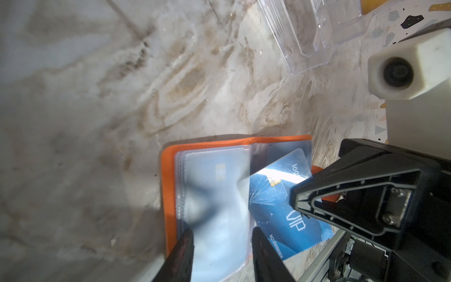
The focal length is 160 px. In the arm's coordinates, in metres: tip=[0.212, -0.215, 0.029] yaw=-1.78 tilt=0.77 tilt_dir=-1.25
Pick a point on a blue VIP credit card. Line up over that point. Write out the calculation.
Blue VIP credit card: pixel (281, 209)
Spot straight below the gripper: (208, 229)
Error right in the picture ≈ 0.057 m
Error up in the picture ≈ 0.002 m
Picture right, in the arm's axes = (cos(yaw), sin(yaw)) = (cos(-1.78), sin(-1.78)) = (-0.208, -0.978)
Picture up, in the arm's axes = (-sin(yaw), cos(yaw)) = (0.978, -0.208)
Move = error right × picture right + error up × picture up = 0.057 × (-0.208, -0.978) + 0.002 × (0.978, -0.208) = (-0.010, -0.056) m
Goal = tip + move = (0.212, -0.215) + (-0.010, -0.056) = (0.202, -0.271) m
Distance to move = √((-0.010)² + (-0.056)²) = 0.057 m
Lined up before the move (within 0.02 m)? 0.057 ≥ 0.02, so no
